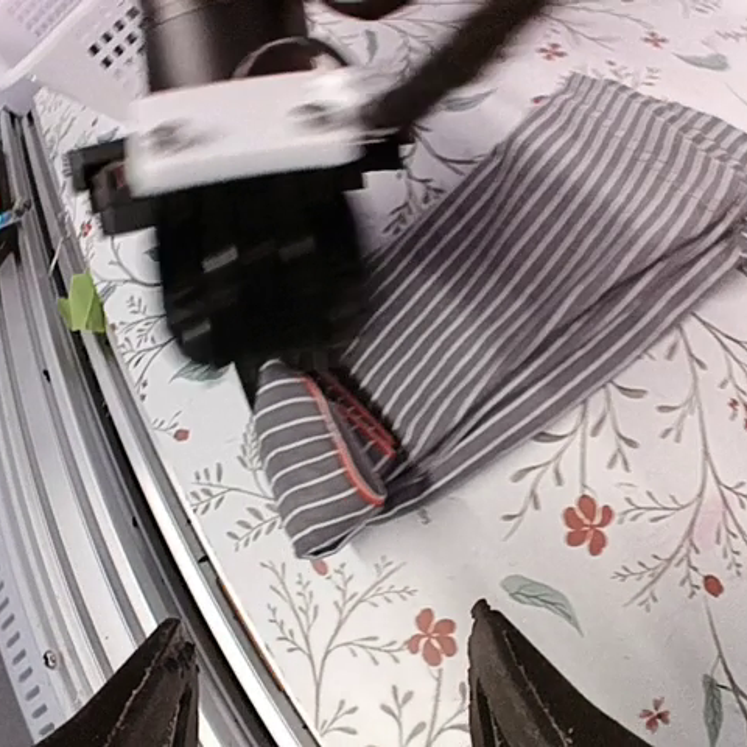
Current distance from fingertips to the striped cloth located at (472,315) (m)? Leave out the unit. 0.126
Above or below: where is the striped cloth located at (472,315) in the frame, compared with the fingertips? above
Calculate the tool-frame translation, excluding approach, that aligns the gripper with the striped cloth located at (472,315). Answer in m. 0.052 right, 0.027 up
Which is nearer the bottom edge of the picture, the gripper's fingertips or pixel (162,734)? pixel (162,734)
